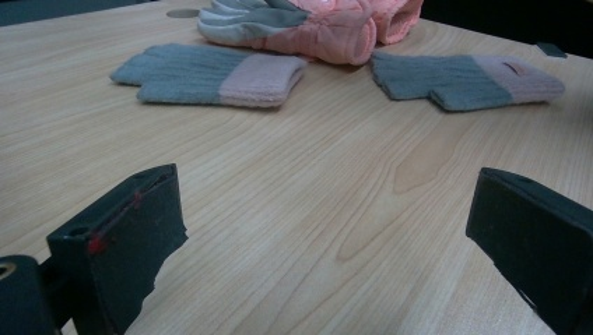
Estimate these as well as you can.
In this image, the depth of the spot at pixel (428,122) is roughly 9.3 inches.
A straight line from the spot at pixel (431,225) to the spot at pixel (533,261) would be 3.6 inches long.
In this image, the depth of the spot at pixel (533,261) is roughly 2.7 inches.
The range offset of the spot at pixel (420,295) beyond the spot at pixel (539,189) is 2.3 inches.
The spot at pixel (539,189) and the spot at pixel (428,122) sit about 6.9 inches from each other.
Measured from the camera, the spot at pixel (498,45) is 15.2 inches away.
